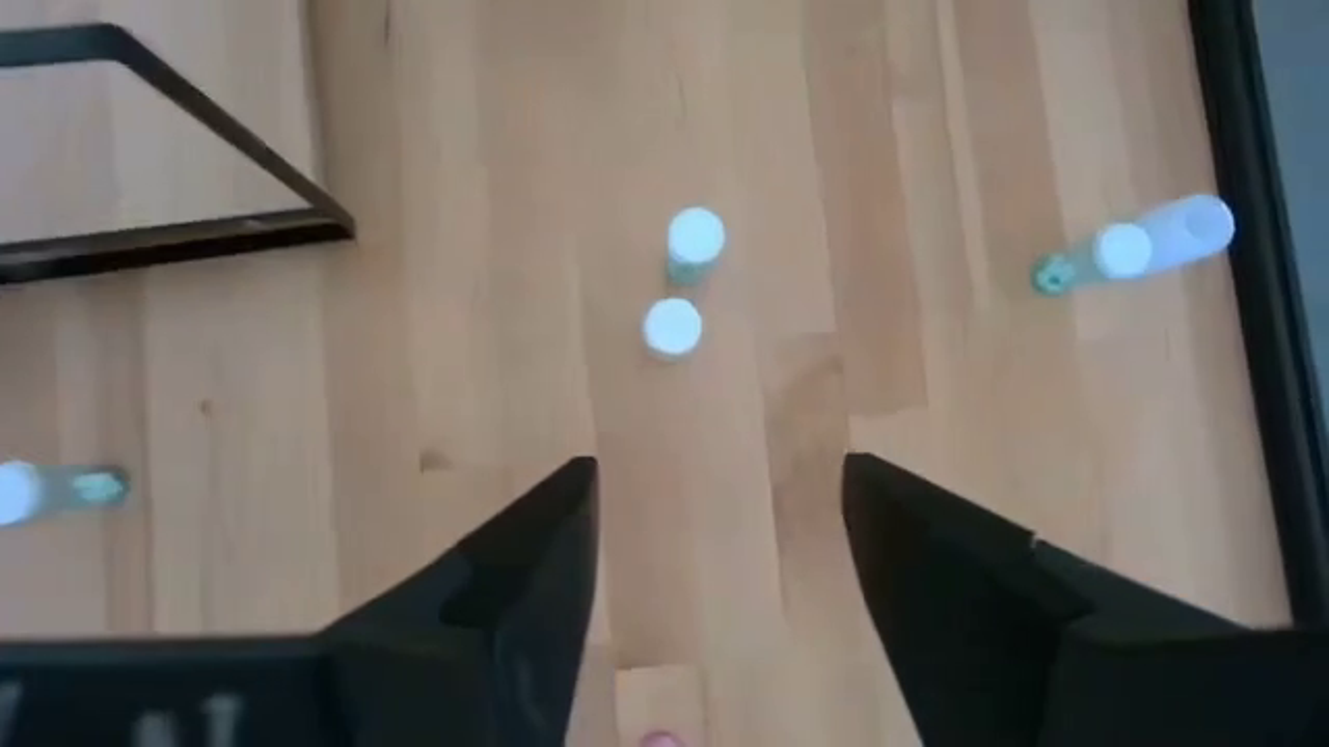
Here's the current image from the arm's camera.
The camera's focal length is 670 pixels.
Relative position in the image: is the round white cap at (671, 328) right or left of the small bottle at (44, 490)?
right

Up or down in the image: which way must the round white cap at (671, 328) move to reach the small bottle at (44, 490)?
down

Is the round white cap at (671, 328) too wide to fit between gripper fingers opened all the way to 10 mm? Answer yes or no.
yes

